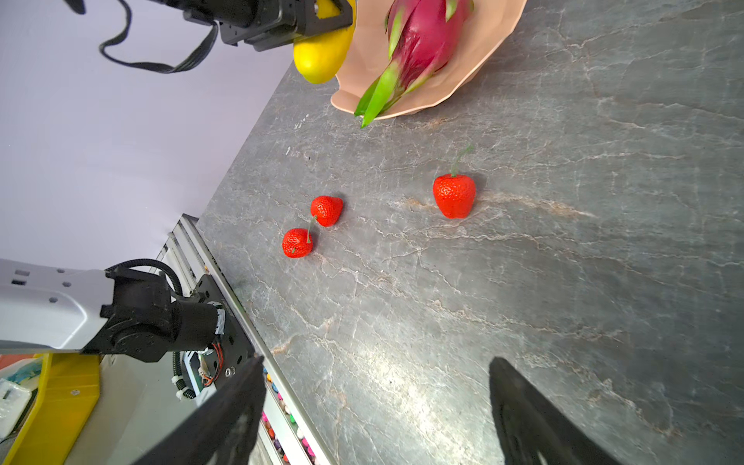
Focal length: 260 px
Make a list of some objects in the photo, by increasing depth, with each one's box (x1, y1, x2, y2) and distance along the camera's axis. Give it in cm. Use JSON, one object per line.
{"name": "red strawberry", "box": [433, 146, 476, 219], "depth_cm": 24.2}
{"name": "pink dragon fruit", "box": [355, 0, 474, 128], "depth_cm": 25.7}
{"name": "pink bowl", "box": [331, 0, 527, 119], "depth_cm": 28.1}
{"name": "red strawberry", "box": [310, 196, 343, 227], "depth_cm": 32.9}
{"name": "red strawberry", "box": [282, 228, 313, 258], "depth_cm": 33.6}

